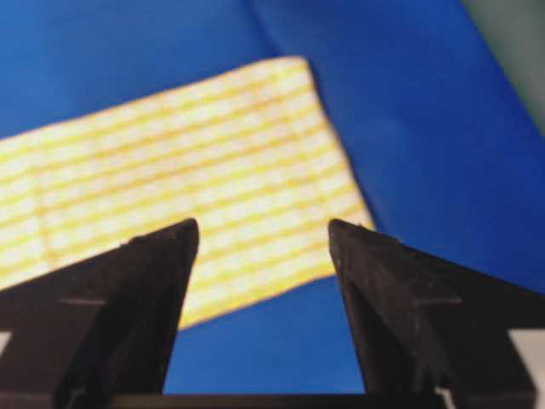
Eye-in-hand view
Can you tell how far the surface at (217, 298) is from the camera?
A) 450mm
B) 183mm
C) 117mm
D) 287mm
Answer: D
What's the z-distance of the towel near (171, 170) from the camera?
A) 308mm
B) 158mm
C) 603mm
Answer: A
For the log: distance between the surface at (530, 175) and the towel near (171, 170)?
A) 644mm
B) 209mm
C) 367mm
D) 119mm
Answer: B
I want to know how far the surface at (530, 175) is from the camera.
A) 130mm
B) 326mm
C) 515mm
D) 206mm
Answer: B
